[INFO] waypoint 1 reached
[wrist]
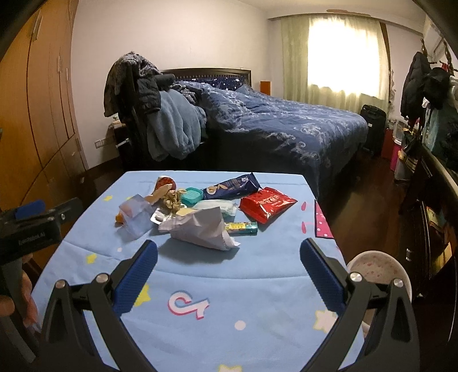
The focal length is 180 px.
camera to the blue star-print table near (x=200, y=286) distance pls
About 21.6 centimeters from the camera.
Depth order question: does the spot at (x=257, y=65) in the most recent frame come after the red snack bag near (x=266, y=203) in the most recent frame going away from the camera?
yes
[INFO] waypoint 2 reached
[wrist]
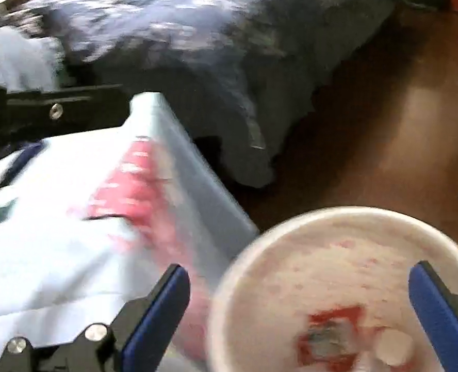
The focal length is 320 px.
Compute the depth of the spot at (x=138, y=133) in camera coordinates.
Somewhere near 34.3 centimeters.
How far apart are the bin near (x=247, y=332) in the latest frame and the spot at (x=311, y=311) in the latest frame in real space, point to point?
11.6 centimeters or so.
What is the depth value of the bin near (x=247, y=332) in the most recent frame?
It's about 27.8 centimeters away.
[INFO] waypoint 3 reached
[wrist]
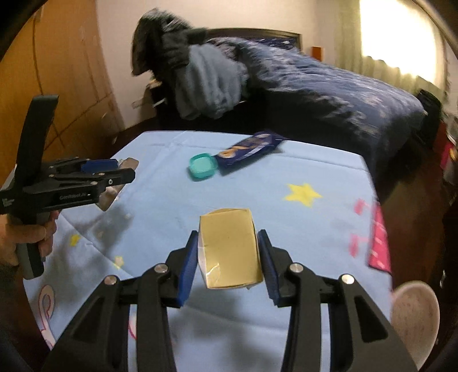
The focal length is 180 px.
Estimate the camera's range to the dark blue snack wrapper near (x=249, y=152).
Somewhere near 28.8 centimeters.
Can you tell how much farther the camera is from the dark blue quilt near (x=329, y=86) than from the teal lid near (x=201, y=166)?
Around 20.7 centimeters deeper.
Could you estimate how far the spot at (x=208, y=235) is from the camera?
I'd say 10.9 centimeters.
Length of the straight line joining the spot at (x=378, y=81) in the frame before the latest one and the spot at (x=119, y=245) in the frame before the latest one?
139.7 centimeters
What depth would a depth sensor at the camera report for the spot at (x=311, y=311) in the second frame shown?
I'd estimate 35.8 centimeters.
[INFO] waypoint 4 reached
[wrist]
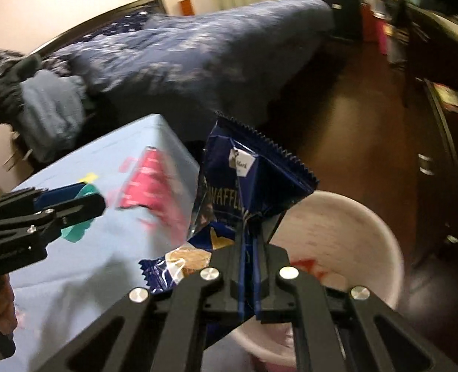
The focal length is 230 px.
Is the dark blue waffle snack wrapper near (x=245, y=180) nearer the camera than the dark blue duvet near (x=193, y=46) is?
yes
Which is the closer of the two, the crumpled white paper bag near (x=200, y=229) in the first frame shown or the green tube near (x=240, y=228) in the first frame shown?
The crumpled white paper bag is in front.
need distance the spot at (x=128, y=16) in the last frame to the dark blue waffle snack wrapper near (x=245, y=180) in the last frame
267.1 centimeters
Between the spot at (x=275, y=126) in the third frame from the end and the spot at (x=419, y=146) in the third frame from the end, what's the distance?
Around 51.0 centimeters, point to point.
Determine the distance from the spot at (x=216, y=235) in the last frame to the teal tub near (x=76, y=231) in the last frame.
Best guess: 12.6 centimeters.
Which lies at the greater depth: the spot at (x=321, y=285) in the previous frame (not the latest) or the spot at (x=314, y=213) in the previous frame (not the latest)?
Farther: the spot at (x=314, y=213) in the previous frame (not the latest)
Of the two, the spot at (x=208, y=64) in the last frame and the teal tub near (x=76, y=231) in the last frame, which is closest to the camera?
Pretty sure it's the teal tub near (x=76, y=231) in the last frame.
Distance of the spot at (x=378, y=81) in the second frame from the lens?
Approximately 127.3 centimeters.
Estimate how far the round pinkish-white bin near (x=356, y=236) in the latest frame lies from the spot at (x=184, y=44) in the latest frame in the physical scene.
roughly 66.2 centimeters
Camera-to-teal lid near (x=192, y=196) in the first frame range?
Close to 38.3 centimeters.
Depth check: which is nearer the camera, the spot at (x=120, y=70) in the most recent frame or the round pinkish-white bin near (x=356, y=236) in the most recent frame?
The round pinkish-white bin near (x=356, y=236) in the most recent frame.
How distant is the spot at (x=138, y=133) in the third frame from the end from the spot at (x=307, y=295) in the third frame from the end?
Roughly 26.3 centimeters.
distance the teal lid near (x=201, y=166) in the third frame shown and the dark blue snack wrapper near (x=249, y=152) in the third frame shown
It comes to 8.2 centimeters.
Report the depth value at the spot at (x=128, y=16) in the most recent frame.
Roughly 177.4 centimeters.
